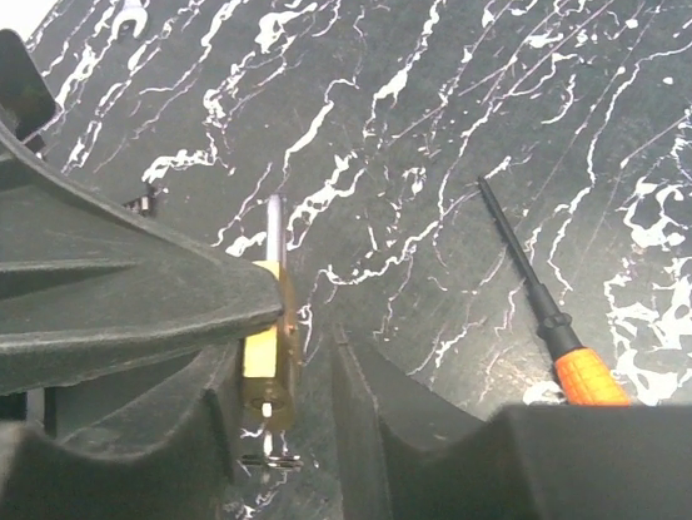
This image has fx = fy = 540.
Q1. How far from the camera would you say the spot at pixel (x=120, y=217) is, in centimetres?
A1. 13.1 centimetres

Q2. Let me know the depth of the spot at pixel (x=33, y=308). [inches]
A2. 4.7 inches

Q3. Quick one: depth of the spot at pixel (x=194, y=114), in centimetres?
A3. 43.3 centimetres

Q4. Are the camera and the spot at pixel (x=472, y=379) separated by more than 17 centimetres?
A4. yes

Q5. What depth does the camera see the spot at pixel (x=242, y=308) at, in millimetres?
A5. 120 millimetres

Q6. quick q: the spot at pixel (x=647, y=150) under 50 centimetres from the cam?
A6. yes

